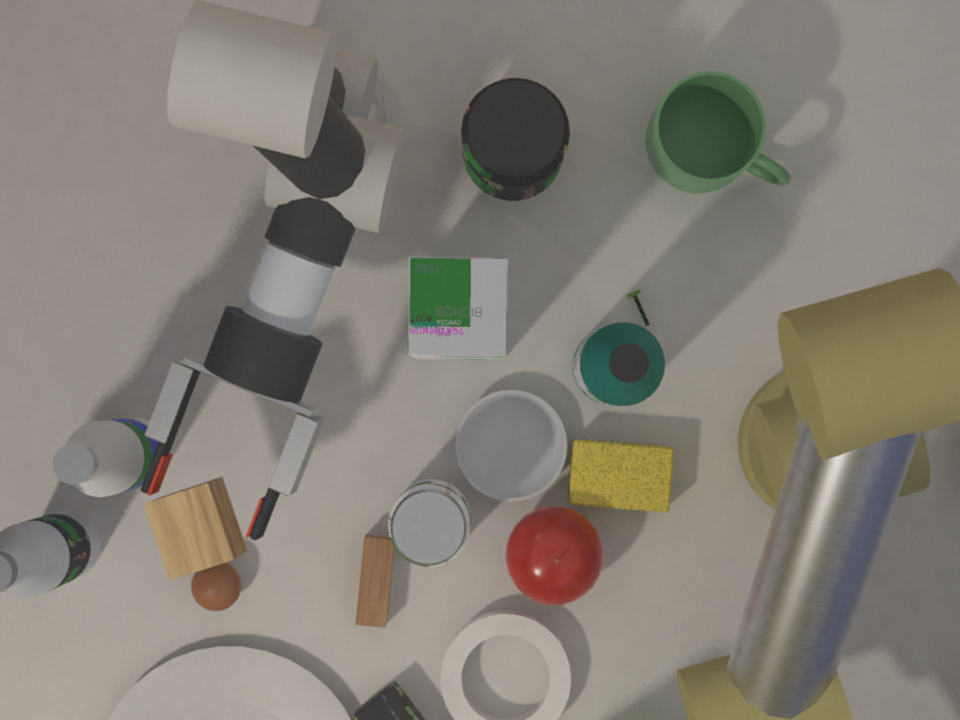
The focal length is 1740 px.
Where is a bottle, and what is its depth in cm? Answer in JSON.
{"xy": [106, 456], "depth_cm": 132.4}
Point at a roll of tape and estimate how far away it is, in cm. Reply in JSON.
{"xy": [505, 627], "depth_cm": 148.4}
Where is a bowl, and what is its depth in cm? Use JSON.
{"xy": [511, 445], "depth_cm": 150.7}
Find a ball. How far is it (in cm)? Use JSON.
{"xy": [216, 587], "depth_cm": 146.6}
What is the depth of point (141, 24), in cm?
151.7
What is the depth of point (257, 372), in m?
1.32
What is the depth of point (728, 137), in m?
1.51
